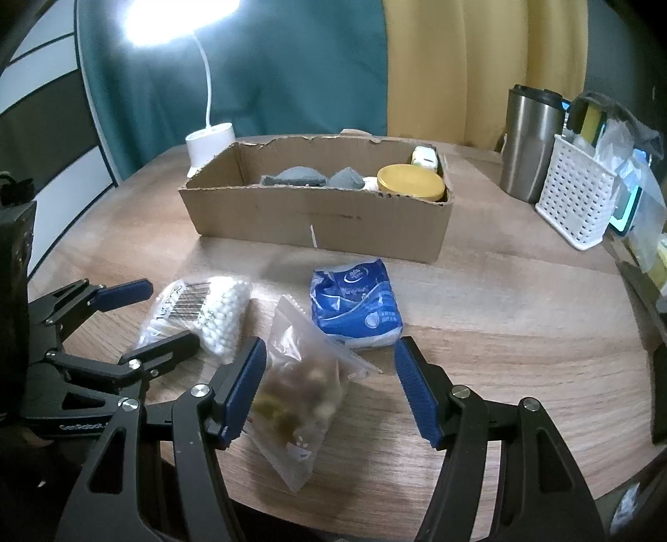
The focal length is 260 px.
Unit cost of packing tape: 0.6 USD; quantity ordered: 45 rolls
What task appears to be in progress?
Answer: The robot appears to be handling packaged items on the table, possibly in order to pack them into the box.
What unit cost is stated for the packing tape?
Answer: The stated unit cost of the packing tape is 0.6 USD.
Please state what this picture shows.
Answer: The picture shows black robotic grippers with blue pads in front of a wooden table that holds several plastic packages, an open cardboard box, a lit lamp and a metal tumbler.
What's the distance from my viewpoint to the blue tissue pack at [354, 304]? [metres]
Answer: 0.167 m
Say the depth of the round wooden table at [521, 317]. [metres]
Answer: 0.169 m
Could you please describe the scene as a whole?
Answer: Three plastic packages lie on a wood-grain tabletop, with an open cardboard box containing various items behind them. A lit white lamp stands to the left of the box, while a metal tumbler and a white perforated basket stand to the right. Teal and yellow curtains hang in the background, and black gripper parts with blue pads extend into the foreground.
